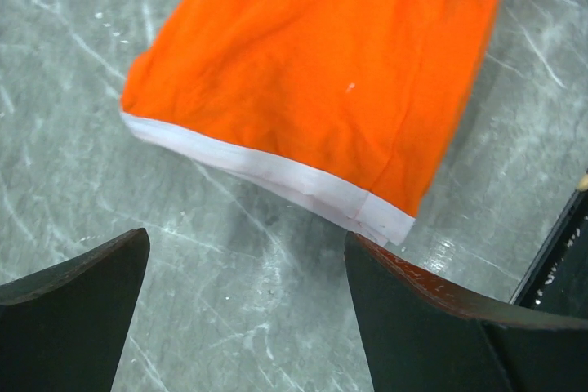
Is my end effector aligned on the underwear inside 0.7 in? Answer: No
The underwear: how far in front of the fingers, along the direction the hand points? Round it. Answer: 4 in
